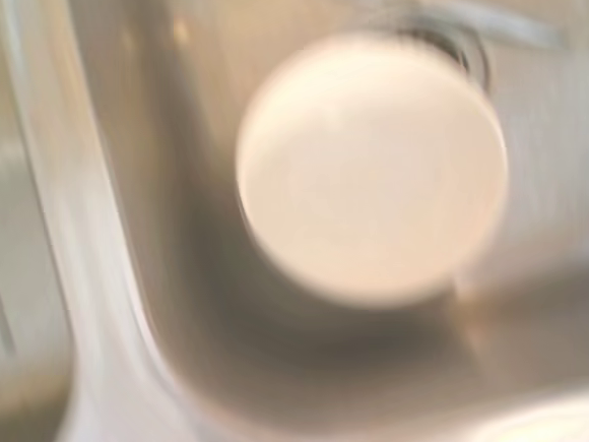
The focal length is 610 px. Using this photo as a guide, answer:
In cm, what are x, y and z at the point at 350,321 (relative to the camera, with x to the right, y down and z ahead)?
(4.2, 7.4, 44.7)

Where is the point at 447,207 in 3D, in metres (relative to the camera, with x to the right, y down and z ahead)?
(0.091, -0.008, 0.360)

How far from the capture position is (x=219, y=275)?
1.416 ft

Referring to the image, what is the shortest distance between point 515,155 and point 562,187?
0.042m

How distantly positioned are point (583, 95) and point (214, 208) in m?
0.283

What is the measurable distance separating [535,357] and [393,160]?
0.504 ft

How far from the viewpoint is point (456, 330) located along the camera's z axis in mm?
431

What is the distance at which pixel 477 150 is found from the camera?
0.352m

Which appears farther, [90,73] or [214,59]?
[214,59]

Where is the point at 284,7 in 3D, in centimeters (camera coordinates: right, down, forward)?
(-0.7, -15.3, 44.2)

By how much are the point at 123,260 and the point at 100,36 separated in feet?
0.406

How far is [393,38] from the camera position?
444mm

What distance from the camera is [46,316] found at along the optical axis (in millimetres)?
446

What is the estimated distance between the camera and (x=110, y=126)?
0.284 metres

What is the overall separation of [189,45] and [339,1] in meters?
0.112

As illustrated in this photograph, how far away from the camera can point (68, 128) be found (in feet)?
0.870

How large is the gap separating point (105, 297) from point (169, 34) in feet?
0.772

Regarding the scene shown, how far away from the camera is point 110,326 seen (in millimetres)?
263

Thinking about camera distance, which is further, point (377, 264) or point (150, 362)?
point (377, 264)

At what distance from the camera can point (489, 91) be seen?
44.8 cm

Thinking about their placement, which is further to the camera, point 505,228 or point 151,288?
point 505,228
